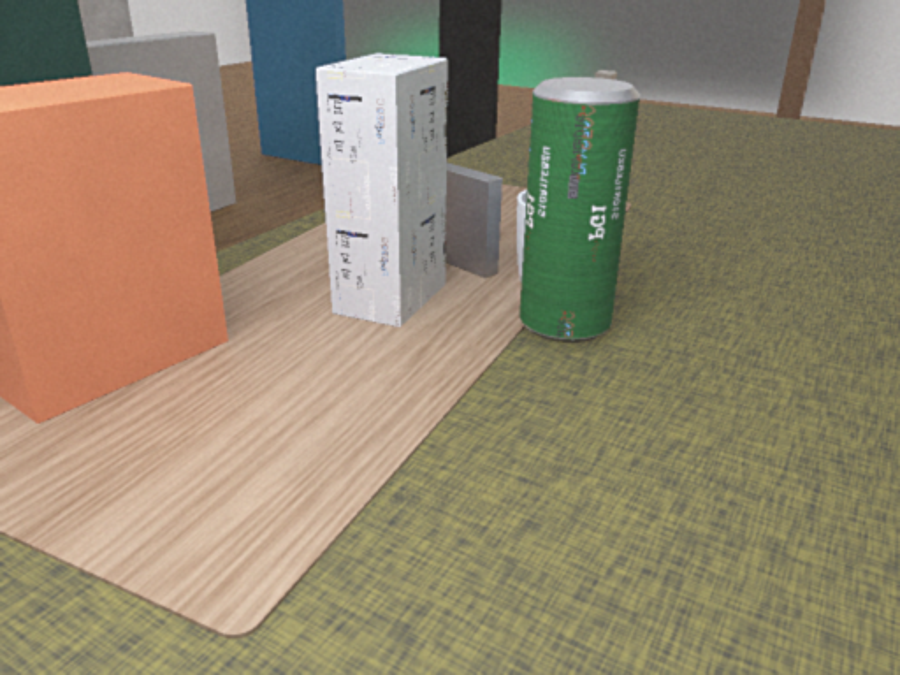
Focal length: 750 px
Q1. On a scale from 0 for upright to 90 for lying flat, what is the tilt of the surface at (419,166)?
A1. Around 0°.

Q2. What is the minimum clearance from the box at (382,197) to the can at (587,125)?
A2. Around 5.9 cm.

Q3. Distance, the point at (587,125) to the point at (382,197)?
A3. Around 11.3 cm.

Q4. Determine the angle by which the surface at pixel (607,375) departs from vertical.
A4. Around 90°.

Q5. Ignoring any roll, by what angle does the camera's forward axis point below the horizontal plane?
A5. Around 27°.

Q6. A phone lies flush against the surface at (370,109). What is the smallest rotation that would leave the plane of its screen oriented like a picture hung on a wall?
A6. Around 0°.

